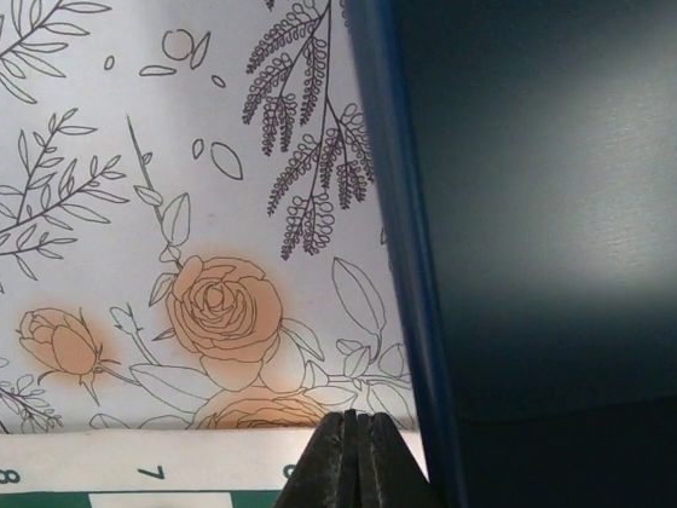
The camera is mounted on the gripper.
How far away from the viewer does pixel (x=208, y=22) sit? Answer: approximately 9.7 cm
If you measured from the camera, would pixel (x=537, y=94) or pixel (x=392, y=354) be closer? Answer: pixel (x=537, y=94)
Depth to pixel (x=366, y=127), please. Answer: approximately 10.4 cm
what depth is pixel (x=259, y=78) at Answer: approximately 10.1 cm
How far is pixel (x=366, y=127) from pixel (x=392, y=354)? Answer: approximately 5.2 cm
